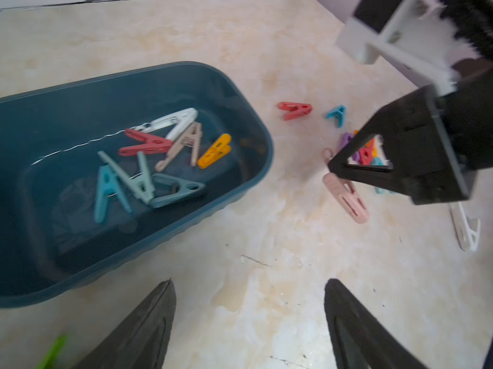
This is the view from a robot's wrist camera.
Query: Out of the white bracket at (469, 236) and the dark teal storage box at (30, 246), which is farther from where the gripper's fingertips are?
Result: The white bracket
Query: Which one, the red clothespin at (299, 109) or the blue clothespin at (107, 185), is farther from the gripper's fingertips?
Result: The red clothespin
